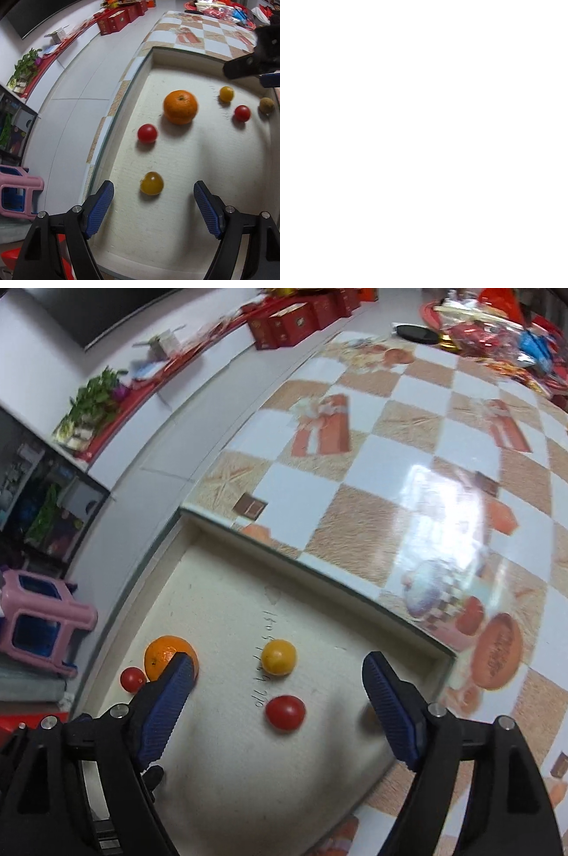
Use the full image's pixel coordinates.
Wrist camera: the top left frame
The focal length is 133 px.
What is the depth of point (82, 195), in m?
0.140
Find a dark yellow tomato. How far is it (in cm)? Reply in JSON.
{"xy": [151, 183], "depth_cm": 11.6}
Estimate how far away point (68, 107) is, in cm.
91.1
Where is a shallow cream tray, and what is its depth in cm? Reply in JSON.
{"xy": [181, 219], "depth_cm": 12.1}
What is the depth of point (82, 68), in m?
1.047
